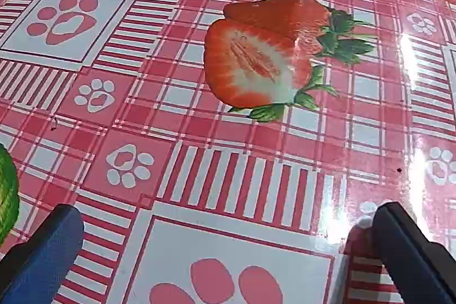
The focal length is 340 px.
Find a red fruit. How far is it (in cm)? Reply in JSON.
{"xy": [251, 68], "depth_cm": 15.3}
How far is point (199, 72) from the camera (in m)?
0.15
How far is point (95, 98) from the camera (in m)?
0.14
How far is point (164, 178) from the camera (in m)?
0.12
